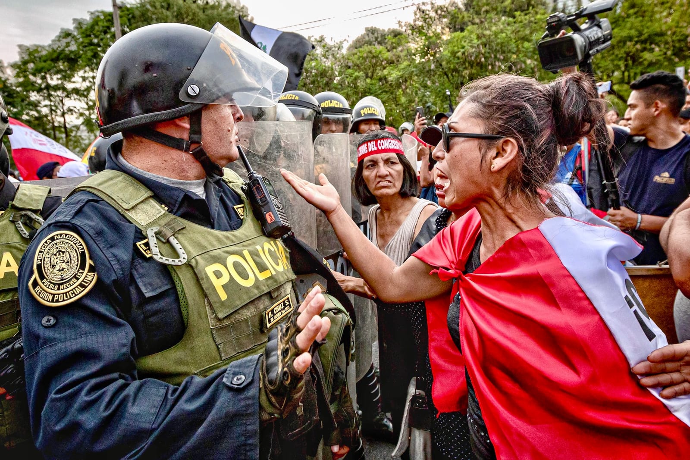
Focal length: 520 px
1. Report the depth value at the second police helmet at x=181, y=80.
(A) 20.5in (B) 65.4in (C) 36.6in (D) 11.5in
(C) 36.6in
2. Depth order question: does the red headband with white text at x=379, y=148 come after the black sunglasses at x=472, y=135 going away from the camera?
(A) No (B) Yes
(B) Yes
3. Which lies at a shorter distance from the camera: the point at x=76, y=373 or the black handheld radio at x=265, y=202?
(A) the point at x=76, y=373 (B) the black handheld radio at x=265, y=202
(A) the point at x=76, y=373
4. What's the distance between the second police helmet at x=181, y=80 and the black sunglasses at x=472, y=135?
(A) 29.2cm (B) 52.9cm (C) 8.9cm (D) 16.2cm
(B) 52.9cm
